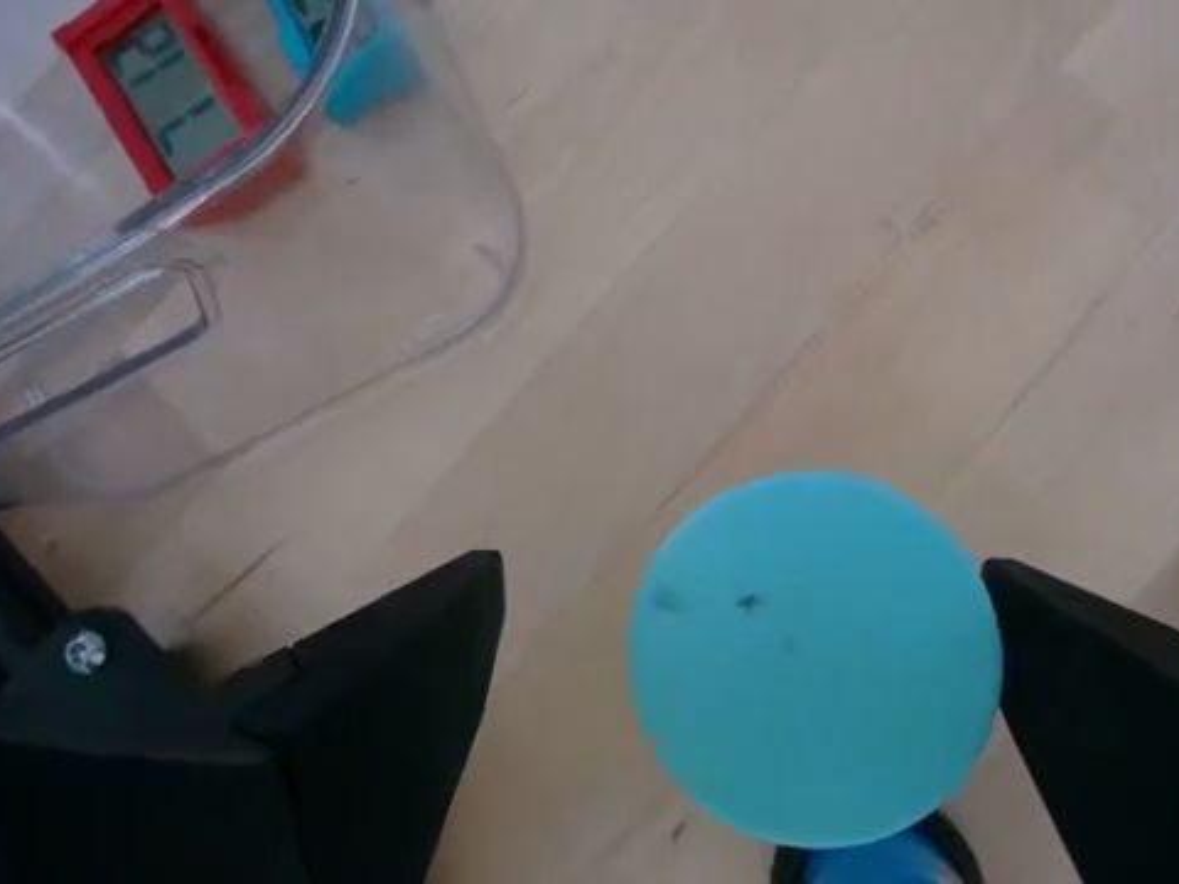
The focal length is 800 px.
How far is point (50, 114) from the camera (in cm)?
23.0
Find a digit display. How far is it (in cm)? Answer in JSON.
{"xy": [190, 121], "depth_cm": 20.5}
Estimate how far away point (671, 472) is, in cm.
19.6
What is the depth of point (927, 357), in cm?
19.2
